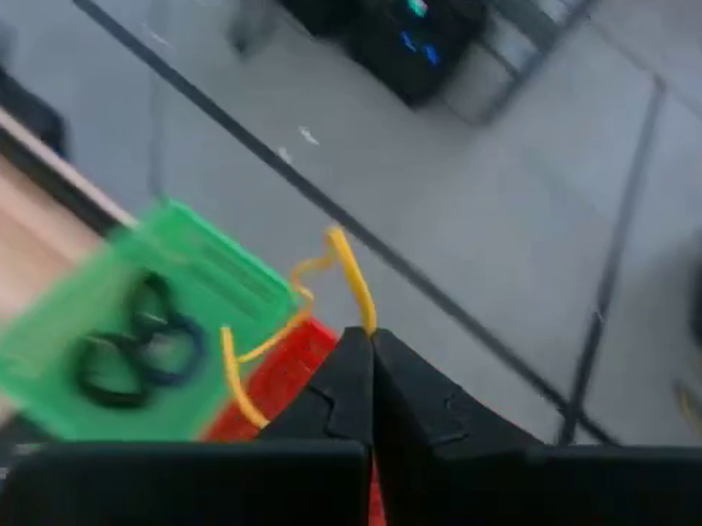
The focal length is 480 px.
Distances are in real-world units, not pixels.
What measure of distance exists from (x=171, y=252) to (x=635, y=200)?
10.050 feet

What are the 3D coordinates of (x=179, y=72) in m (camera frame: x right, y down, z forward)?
(-0.667, -0.739, 1.798)

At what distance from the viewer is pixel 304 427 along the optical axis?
2.41 inches

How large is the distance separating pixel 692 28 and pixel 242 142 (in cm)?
436.2

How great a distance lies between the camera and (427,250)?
1884mm

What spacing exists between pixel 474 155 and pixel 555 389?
45.67 inches

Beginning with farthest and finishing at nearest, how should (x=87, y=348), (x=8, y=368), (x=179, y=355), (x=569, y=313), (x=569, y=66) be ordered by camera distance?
(x=569, y=66), (x=569, y=313), (x=179, y=355), (x=87, y=348), (x=8, y=368)

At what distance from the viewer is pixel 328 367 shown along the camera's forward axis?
0.271 ft

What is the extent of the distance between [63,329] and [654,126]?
4005 mm

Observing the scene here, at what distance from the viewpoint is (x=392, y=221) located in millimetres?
1886

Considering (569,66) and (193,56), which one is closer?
(193,56)

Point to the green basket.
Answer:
(144, 344)

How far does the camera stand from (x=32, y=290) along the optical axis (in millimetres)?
426

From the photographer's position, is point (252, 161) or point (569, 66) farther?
point (569, 66)

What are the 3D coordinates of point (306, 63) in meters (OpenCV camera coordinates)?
(-0.207, -0.915, 2.161)

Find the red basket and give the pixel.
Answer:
[282, 371]

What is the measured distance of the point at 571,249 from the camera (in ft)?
7.550

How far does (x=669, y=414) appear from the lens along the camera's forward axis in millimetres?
2005

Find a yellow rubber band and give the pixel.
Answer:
(231, 371)

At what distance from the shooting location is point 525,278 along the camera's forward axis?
205.5 centimetres
